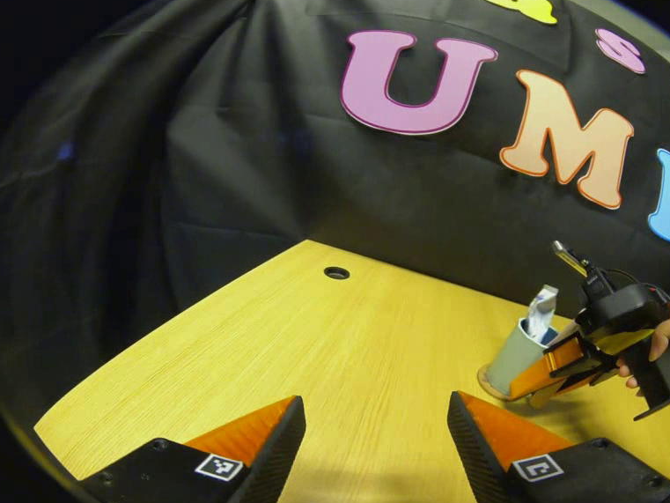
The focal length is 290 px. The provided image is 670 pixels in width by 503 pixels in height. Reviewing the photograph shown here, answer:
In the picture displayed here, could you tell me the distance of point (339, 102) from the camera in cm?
53.7

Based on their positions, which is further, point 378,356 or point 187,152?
point 187,152

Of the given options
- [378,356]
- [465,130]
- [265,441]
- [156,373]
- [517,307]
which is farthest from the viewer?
[517,307]

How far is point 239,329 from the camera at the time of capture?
0.352 meters

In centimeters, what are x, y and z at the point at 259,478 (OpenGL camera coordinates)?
(-3.2, -8.7, -6.5)

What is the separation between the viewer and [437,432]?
236mm

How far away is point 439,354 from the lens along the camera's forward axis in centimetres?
38.0

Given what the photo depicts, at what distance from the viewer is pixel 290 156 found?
0.612 metres

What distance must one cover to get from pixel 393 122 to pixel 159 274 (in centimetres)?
71.5

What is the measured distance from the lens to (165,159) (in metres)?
0.583

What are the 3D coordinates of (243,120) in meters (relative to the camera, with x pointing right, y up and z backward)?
(-0.222, 0.346, -0.566)

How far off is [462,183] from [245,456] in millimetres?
609

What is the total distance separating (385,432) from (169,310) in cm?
72.8

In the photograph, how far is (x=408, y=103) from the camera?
49.6 cm

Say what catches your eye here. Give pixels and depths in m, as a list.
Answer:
- coaster (490,388): 0.307 m

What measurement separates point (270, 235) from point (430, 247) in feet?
1.260

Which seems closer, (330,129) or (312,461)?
(312,461)

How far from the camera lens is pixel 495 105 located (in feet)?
1.457
